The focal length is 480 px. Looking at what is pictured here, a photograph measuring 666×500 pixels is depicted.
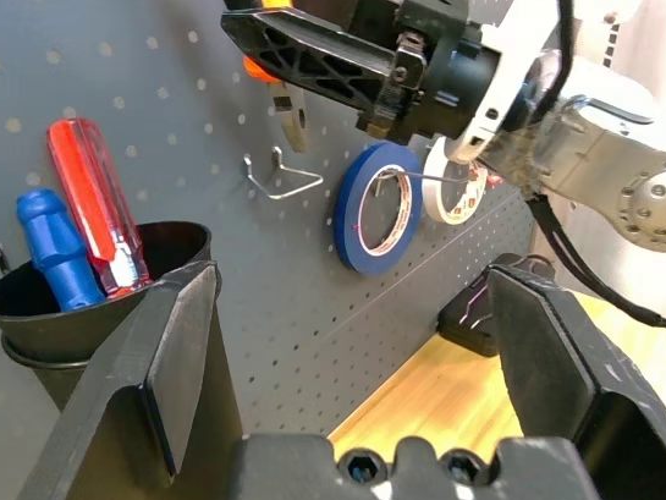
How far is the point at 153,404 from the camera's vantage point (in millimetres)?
80

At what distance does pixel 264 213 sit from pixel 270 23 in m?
0.148

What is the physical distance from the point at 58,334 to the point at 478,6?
47.3cm

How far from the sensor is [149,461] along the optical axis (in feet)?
0.280

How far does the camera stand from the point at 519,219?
75.2cm

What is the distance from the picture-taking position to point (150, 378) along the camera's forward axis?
0.260ft

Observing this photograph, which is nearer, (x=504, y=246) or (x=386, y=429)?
(x=386, y=429)

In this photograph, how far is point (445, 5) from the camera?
0.658 feet

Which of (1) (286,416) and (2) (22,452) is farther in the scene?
(1) (286,416)

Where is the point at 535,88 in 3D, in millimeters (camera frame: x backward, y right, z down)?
(-217, 90, -72)

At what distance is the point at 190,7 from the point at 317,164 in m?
0.140

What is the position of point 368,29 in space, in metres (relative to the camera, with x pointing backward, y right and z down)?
(-0.245, 0.018, -0.112)

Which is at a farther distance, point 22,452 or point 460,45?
point 22,452

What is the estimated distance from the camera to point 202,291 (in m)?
0.111

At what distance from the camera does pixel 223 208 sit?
302 millimetres

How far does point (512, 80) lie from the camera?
0.671ft

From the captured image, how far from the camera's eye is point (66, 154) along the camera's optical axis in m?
0.200

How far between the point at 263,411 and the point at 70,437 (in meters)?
0.342

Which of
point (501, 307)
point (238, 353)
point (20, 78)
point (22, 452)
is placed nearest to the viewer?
point (501, 307)

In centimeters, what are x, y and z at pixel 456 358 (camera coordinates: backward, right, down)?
(-57.5, 14.5, 12.9)

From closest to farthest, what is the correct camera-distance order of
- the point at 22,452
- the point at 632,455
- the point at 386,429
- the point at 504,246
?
the point at 632,455 → the point at 22,452 → the point at 386,429 → the point at 504,246

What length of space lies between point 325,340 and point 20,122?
0.295 meters

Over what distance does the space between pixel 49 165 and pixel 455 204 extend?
0.422m
